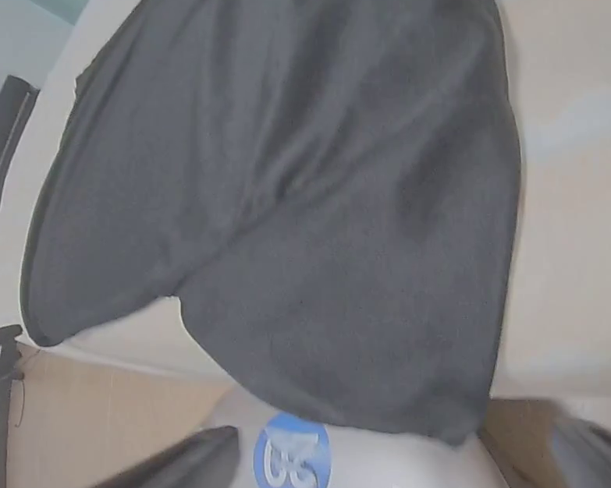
Of the surface at (x=485, y=162) and the surface at (x=274, y=90), the one with the larger depth is the surface at (x=274, y=90).
Of the surface at (x=33, y=155) and the surface at (x=408, y=199), the one with the larger depth is the surface at (x=33, y=155).
Of the surface at (x=95, y=59) and the surface at (x=177, y=231), the one with the larger depth is the surface at (x=95, y=59).
The surface at (x=89, y=65) sits 594mm from the camera.
The surface at (x=485, y=162) lies at a distance from the surface at (x=89, y=65) of about 677mm.
A string stretched from the surface at (x=408, y=199) to the surface at (x=274, y=90) would measure 106mm.
The surface at (x=33, y=155) and the surface at (x=177, y=231) are 723mm apart.
